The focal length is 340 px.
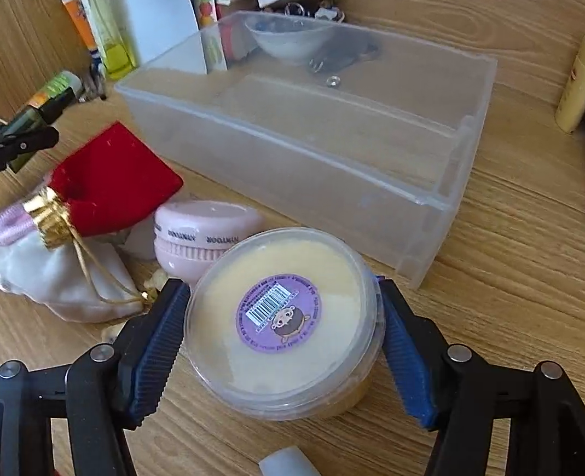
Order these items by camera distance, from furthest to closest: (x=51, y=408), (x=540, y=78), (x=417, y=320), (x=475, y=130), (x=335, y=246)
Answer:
(x=540, y=78), (x=475, y=130), (x=335, y=246), (x=417, y=320), (x=51, y=408)

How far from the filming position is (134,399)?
0.064m

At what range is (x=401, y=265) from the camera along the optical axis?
187mm

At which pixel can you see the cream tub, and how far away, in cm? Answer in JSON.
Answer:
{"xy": [283, 323], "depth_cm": 10.6}

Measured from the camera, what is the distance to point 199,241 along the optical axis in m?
0.156

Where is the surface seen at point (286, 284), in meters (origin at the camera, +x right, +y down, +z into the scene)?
(-0.002, 0.016, 0.114)

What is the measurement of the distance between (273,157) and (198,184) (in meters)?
0.100

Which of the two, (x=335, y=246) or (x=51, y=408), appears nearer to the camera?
(x=51, y=408)

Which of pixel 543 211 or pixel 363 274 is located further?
pixel 543 211

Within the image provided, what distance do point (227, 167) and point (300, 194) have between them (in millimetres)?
58

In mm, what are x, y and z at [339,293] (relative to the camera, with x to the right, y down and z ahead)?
(15, 18, 108)

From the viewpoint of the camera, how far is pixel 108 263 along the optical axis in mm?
192

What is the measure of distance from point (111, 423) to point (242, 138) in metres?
0.156

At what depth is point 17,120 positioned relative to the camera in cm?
21.4

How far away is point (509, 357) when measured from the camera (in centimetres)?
15.9

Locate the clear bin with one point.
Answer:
(317,134)

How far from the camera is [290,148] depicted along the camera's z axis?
0.160 m

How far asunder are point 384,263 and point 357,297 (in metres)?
0.102

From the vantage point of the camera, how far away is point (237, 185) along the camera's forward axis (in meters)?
0.234
